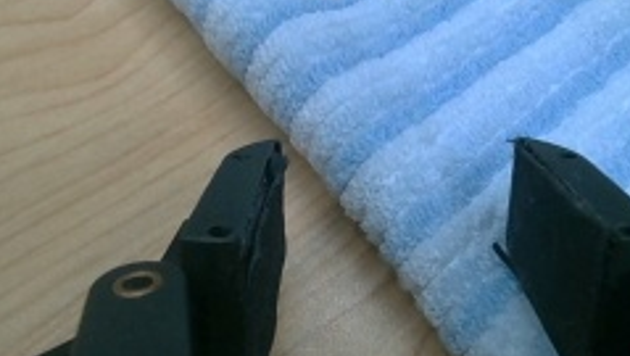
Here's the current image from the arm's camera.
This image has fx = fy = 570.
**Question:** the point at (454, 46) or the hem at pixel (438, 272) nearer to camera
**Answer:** The hem at pixel (438, 272)

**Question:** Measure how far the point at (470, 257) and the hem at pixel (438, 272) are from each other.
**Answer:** Approx. 0.3 inches

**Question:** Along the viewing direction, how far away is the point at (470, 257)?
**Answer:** Approx. 4.2 inches

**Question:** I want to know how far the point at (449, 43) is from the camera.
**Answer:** Approx. 5.2 inches

